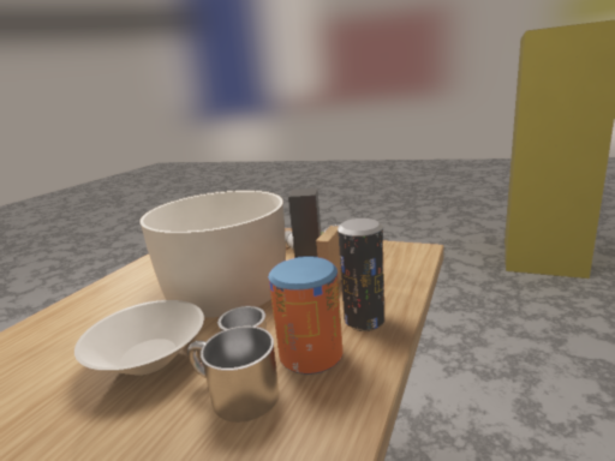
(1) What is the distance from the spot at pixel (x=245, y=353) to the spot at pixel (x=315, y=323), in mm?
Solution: 87 mm
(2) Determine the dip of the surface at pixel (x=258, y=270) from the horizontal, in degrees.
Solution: 85 degrees
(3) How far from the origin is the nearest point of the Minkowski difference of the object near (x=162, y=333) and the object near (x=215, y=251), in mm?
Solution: 20 mm
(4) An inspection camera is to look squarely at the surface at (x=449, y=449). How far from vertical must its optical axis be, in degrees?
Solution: 0 degrees
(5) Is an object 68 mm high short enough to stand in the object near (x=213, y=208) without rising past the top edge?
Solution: Yes
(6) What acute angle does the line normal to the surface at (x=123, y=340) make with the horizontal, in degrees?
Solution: 47 degrees
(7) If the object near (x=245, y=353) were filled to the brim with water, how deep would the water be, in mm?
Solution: 52 mm
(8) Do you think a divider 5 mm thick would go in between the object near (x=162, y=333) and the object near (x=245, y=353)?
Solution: Yes
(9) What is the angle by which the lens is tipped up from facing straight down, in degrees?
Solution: 71 degrees
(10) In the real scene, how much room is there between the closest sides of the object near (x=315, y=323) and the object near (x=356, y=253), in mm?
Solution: 30 mm
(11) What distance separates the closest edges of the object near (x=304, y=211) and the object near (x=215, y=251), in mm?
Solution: 10 mm
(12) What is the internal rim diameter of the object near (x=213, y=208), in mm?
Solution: 203 mm
